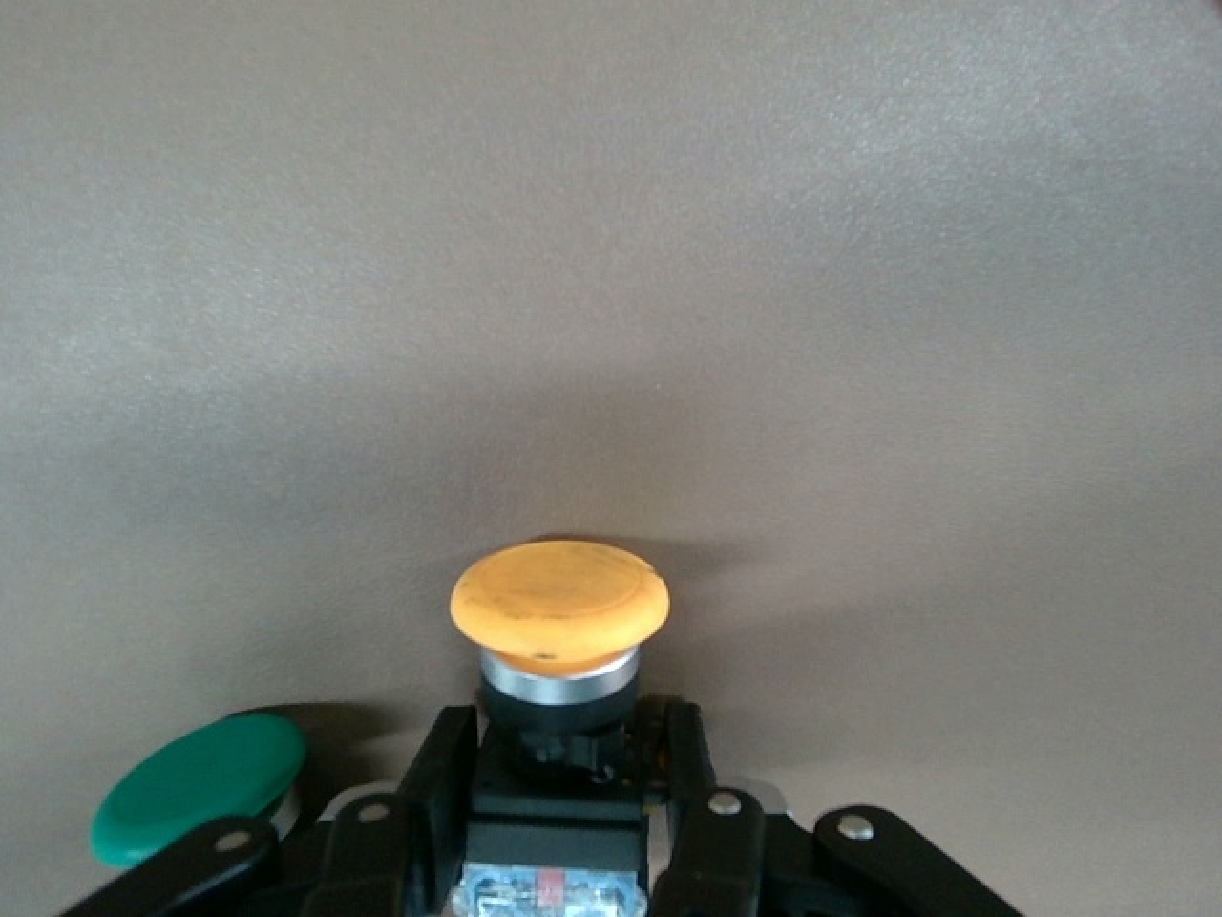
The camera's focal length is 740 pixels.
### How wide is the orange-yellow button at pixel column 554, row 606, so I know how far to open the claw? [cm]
3.8 cm

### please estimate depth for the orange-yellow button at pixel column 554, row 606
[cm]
12.5 cm

